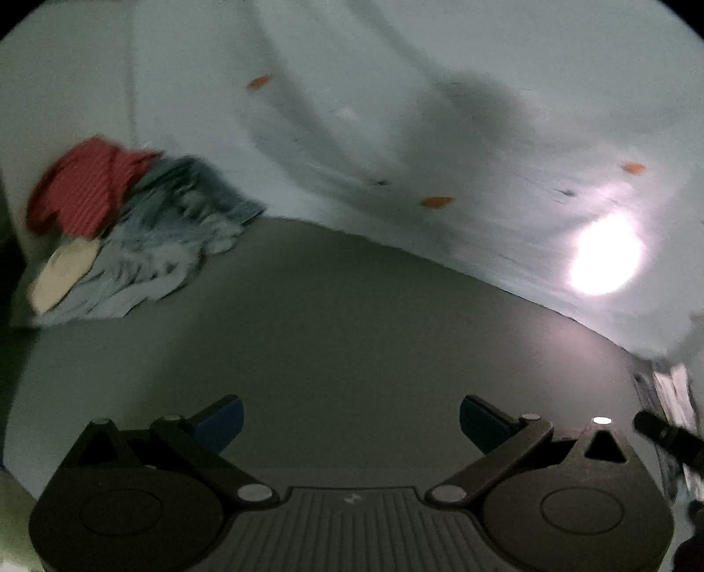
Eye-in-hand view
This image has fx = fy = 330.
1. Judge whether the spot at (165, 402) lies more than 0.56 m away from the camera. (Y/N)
N
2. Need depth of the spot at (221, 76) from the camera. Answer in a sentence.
It's roughly 0.560 m from the lens.
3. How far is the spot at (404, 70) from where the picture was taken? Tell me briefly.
Depth: 0.504 m.
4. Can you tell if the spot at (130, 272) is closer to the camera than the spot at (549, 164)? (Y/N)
Y
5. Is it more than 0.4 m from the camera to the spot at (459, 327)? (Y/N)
Y
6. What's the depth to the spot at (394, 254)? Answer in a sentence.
I'd estimate 0.736 m.
